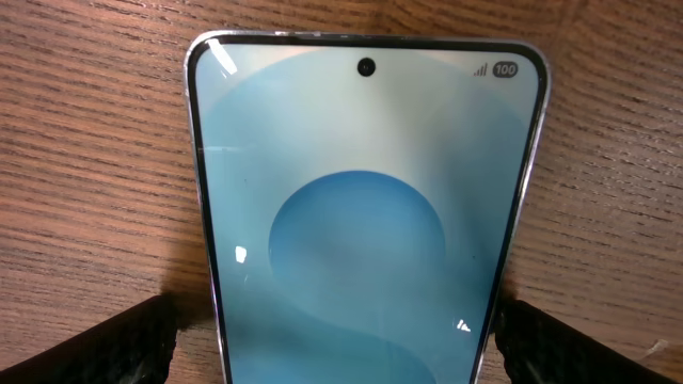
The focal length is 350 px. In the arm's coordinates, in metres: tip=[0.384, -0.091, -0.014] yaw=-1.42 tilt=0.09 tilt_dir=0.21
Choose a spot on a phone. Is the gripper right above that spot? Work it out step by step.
Phone: pixel (366, 132)
Spot straight below the gripper: (338, 315)
Error right in the picture ≈ 0.006 m
Error up in the picture ≈ 0.051 m
Picture right, in the arm's axes = (cos(yaw), sin(yaw)) = (cos(-1.42), sin(-1.42)) = (0.150, -0.989)
Picture up, in the arm's axes = (-sin(yaw), cos(yaw)) = (0.989, 0.150)
Move = error right × picture right + error up × picture up = 0.006 × (0.150, -0.989) + 0.051 × (0.989, 0.150) = (0.051, 0.002) m
Target = tip + move = (0.384, -0.091) + (0.051, 0.002) = (0.435, -0.089) m
Length of the move = √(0.051² + 0.002²) = 0.051 m
Lined up (within 0.02 m)? 0.051 ≥ 0.02, so no
